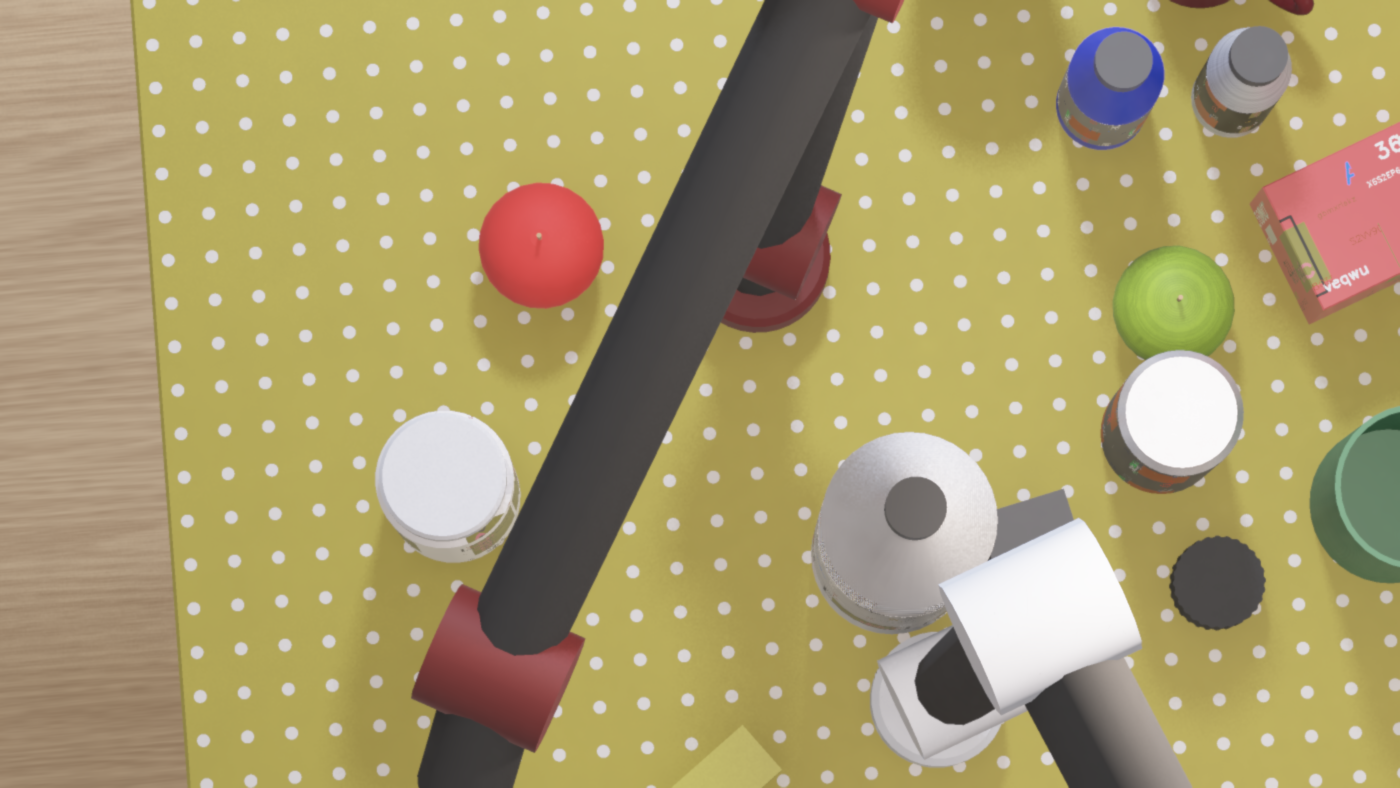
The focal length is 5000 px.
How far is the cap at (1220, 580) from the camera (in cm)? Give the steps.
Actual span ≈ 5.0 cm
Edge pixels: (1179, 609), (1255, 556)
Span in the image = sqrt((1255 - 1179)^2 + (609 - 556)^2) = 93 px
Distance = focal length * actual span / span in the image = 5000 * 5.0 / 93 = 268.8 cm
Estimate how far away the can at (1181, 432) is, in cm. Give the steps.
Actual span ≈ 6.5 cm
Edge pixels: (1127, 378), (1215, 466)
Span in the image = sqrt((1215 - 1127)^2 + (466 - 378)^2) = 124 px
Distance = focal length * actual span / span in the image = 5000 * 6.5 / 124 = 262.1 cm
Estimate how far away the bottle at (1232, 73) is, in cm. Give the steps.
Actual span ≈ 4.2 cm
Edge pixels: (1208, 58), (1275, 102)
Span in the image = sqrt((1275 - 1208)^2 + (102 - 58)^2) = 80 px
Distance = focal length * actual span / span in the image = 5000 * 4.2 / 80 = 262.5 cm
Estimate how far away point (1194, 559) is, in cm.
270.5
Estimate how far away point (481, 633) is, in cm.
238.8
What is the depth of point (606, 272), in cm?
274.6
